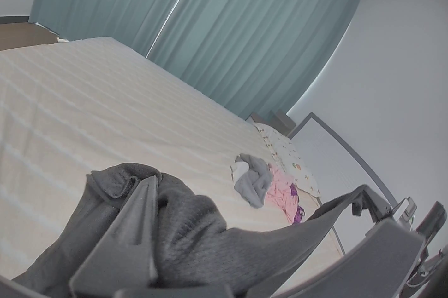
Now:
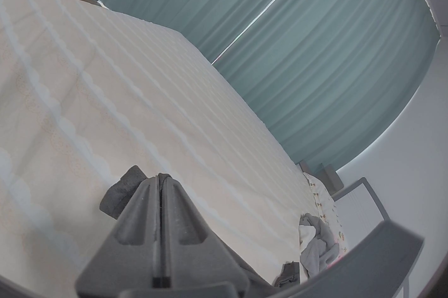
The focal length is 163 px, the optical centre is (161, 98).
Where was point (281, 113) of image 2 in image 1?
[219, 79]
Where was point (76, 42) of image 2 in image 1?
[28, 86]
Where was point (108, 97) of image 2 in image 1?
[55, 113]
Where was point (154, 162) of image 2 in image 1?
[85, 138]
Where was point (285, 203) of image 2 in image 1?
[213, 149]
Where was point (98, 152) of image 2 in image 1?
[55, 139]
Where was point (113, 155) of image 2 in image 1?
[62, 139]
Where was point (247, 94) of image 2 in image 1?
[185, 72]
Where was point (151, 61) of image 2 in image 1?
[80, 79]
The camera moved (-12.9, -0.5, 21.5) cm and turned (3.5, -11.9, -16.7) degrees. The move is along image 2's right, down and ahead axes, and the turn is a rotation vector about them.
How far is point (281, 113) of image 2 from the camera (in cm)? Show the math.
Same point in image 1: (219, 79)
Lens distortion: too large to triangulate
Estimated depth ≈ 120.3 cm
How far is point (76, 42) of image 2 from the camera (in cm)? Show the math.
Same point in image 1: (28, 86)
Lens distortion: too large to triangulate
Estimated depth ≈ 27.5 cm
